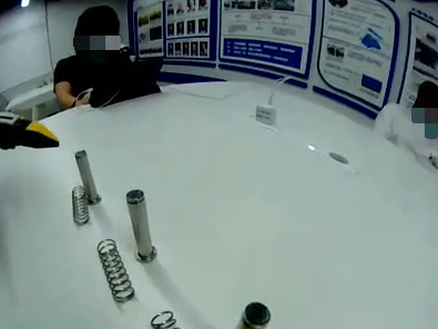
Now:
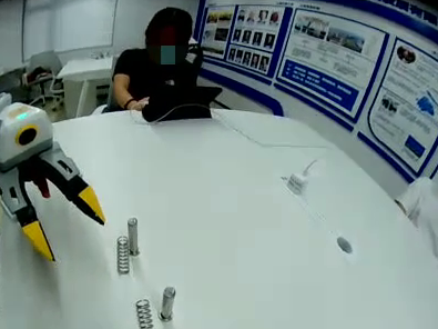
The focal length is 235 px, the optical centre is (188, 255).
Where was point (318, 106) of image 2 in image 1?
[267, 73]
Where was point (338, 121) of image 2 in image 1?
[291, 82]
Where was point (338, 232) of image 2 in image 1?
[327, 149]
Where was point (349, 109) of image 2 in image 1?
[298, 67]
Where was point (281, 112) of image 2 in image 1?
hidden
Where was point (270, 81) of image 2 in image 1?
[213, 64]
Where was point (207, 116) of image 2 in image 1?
[156, 91]
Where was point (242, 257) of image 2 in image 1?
[228, 178]
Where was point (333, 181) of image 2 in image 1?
[302, 115]
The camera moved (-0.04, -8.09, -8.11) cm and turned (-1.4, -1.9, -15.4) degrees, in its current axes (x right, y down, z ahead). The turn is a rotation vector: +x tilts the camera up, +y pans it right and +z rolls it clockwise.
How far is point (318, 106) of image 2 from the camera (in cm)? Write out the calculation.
Same point in image 1: (267, 73)
Lens distortion: too large to triangulate
Depth by eye ≈ 172.1 cm
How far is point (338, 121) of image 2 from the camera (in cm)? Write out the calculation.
Same point in image 1: (291, 82)
Lens distortion: too large to triangulate
Depth by eye ≈ 159.7 cm
